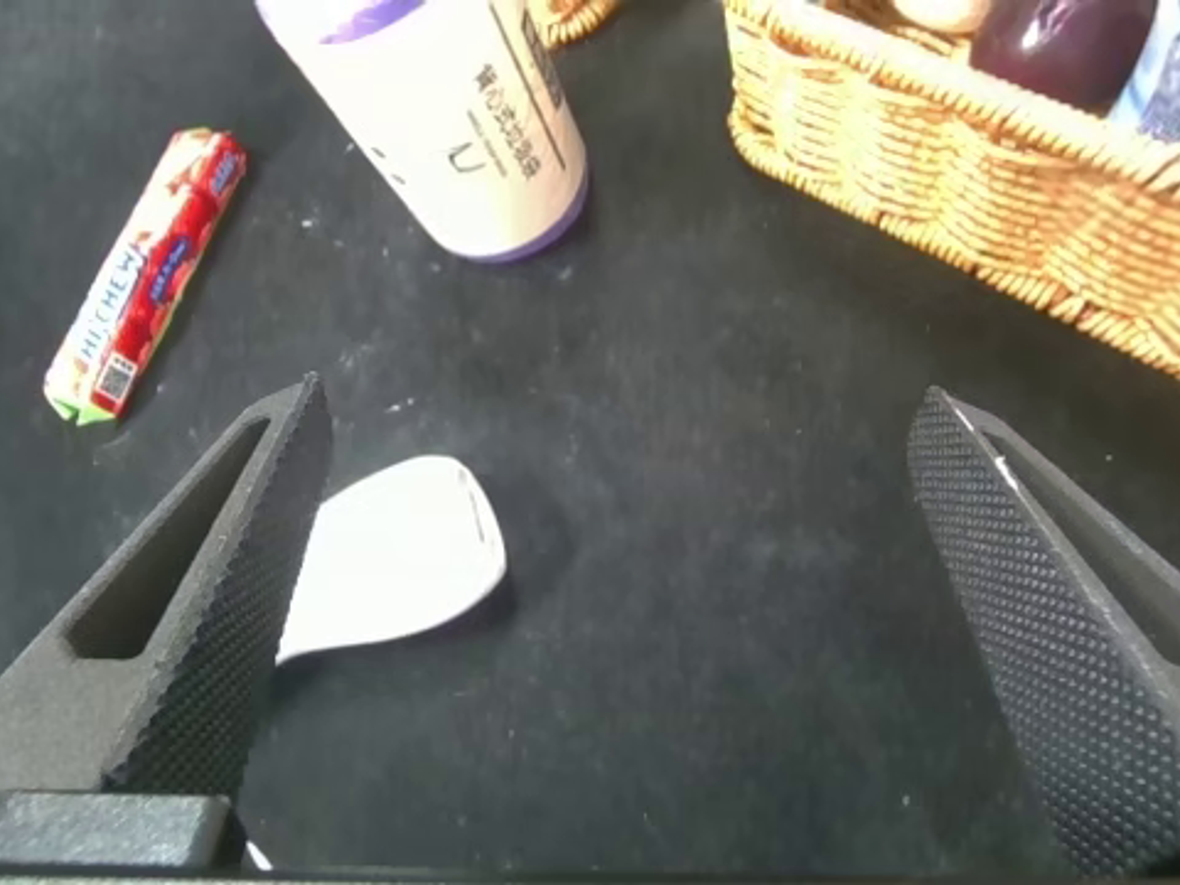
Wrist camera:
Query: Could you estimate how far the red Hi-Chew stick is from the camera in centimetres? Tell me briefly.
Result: 31.4 centimeters from the camera.
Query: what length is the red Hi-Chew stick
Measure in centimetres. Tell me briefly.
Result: It's 13.2 centimeters long.
